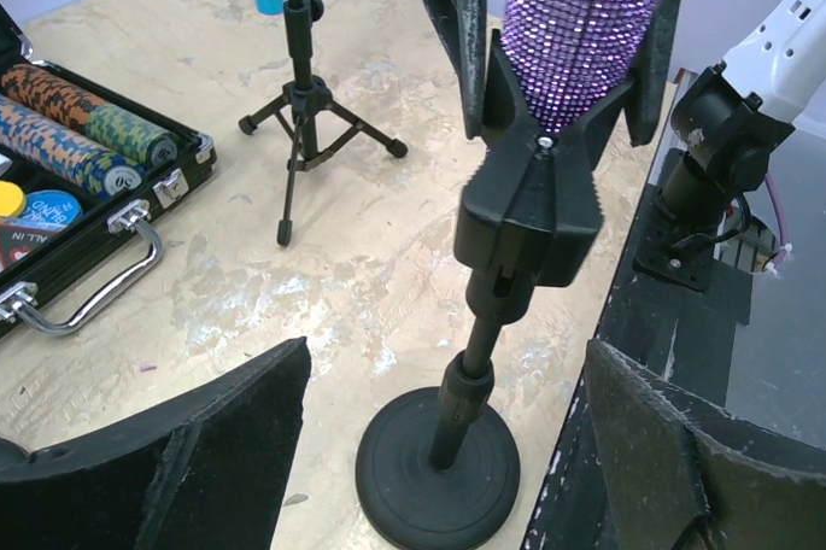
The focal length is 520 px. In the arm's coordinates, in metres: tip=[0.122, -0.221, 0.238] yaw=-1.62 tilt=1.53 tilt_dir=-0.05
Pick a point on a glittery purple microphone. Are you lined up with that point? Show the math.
Glittery purple microphone: at (578, 12)
Going straight down, the gripper lands at: (410, 530)
Offset right in the picture ≈ 0.026 m
Offset up in the picture ≈ 0.064 m
Picture right, in the arm's axes = (cos(yaw), sin(yaw)) = (cos(-1.62), sin(-1.62)) = (-0.049, -0.999)
Picture up, in the arm's axes = (-sin(yaw), cos(yaw)) = (0.999, -0.049)
Move = offset right × picture right + offset up × picture up = 0.026 × (-0.049, -0.999) + 0.064 × (0.999, -0.049) = (0.063, -0.029) m
Goal = tip + move = (0.122, -0.221) + (0.063, -0.029) = (0.185, -0.250) m
Length of the move = √(0.063² + (-0.029)²) = 0.069 m
Lined up (within 0.02 m)? 0.069 ≥ 0.02, so no
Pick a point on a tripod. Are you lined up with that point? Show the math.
Tripod: at (305, 94)
Going straight down, the gripper lands at: (410, 530)
Offset right in the picture ≈ -0.113 m
Offset up in the picture ≈ 0.302 m
Picture right, in the arm's axes = (cos(yaw), sin(yaw)) = (cos(-1.62), sin(-1.62)) = (-0.049, -0.999)
Picture up, in the arm's axes = (-sin(yaw), cos(yaw)) = (0.999, -0.049)
Move = offset right × picture right + offset up × picture up = -0.113 × (-0.049, -0.999) + 0.302 × (0.999, -0.049) = (0.307, 0.098) m
Goal = tip + move = (0.122, -0.221) + (0.307, 0.098) = (0.429, -0.123) m
Length of the move = √(0.307² + 0.098²) = 0.322 m
Lined up (within 0.02 m)? 0.322 ≥ 0.02, so no
